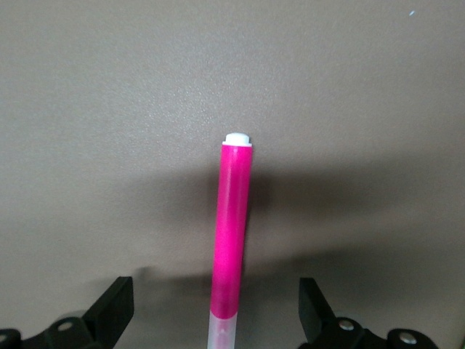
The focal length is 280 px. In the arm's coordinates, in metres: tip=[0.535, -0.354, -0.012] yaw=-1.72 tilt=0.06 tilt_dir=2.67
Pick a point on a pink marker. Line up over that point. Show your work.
Pink marker: at (236, 149)
Going straight down, the gripper lands at: (217, 284)
Error right in the image ~ 0.012 m
Error up in the image ~ 0.079 m
Image right, in the arm's axes = (cos(yaw), sin(yaw)) = (cos(-1.72), sin(-1.72)) = (-0.149, -0.989)
Image up, in the arm's axes = (-sin(yaw), cos(yaw)) = (0.989, -0.149)
Move = error right * image right + error up * image up = 0.012 * (-0.149, -0.989) + 0.079 * (0.989, -0.149) = (0.076, -0.024) m
Goal = tip + move = (0.535, -0.354) + (0.076, -0.024) = (0.611, -0.378) m
Length of the move = sqrt(0.076**2 + (-0.024)**2) = 0.080 m
Lined up already (within 0.02 m)? 0.080 >= 0.02, so no
